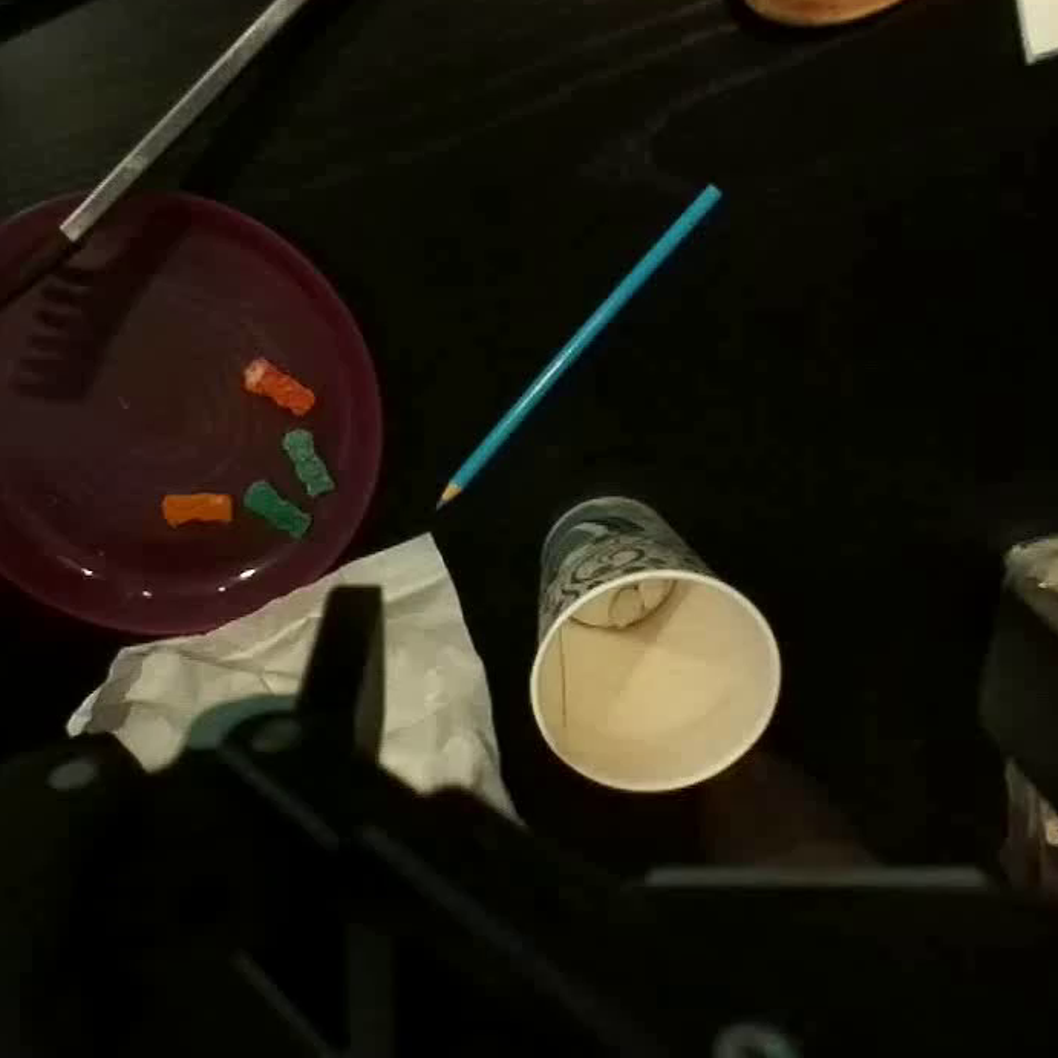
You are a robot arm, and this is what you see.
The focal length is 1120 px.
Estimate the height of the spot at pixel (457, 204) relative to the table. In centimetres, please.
0 centimetres

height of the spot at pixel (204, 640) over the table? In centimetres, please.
2 centimetres

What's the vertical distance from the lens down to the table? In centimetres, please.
46 centimetres

